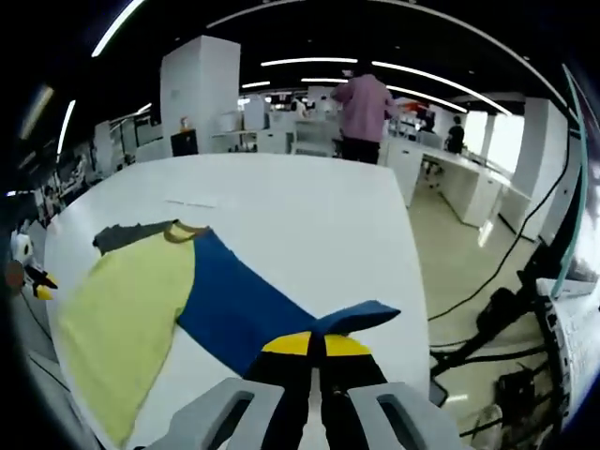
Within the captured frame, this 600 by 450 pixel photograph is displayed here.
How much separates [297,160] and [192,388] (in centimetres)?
88.7

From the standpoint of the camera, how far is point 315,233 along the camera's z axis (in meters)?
0.391

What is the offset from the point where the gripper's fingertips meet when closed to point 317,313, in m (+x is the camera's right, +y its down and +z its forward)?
(-0.001, 0.041, 0.117)

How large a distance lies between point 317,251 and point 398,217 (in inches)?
9.98

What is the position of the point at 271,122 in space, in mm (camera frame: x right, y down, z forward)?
(-473, -1448, 2118)

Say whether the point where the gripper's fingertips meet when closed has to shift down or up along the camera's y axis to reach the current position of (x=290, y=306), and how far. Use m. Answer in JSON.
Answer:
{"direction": "down", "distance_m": 0.032}

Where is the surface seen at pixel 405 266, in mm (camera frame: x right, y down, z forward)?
(168, 48, 319)

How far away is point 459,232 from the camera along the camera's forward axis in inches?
75.50

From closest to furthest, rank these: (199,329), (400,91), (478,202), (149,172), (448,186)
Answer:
(199,329), (149,172), (478,202), (448,186), (400,91)

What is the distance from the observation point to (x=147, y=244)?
1.107ft

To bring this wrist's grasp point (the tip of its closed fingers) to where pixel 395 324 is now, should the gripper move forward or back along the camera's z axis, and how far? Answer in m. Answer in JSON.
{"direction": "forward", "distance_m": 0.100}

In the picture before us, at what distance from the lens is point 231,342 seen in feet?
0.660

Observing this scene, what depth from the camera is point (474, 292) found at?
118.8cm

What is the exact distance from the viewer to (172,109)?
2035mm

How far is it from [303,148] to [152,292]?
2.197 meters

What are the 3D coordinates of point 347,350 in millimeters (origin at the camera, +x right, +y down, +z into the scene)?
(18, 54, 85)

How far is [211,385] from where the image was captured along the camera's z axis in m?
0.153

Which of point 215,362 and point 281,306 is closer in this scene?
point 215,362

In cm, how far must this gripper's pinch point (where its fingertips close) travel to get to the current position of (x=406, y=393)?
8.3

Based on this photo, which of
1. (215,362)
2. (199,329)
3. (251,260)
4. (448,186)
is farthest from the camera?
(448,186)

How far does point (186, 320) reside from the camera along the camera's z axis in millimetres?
212

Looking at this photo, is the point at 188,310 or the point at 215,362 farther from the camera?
the point at 188,310

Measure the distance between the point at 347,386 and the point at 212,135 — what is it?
10.547ft

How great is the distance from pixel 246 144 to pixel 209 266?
2.812m

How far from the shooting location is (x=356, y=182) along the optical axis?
0.645m

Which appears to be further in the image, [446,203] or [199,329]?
[446,203]

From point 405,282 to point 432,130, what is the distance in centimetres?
455.7
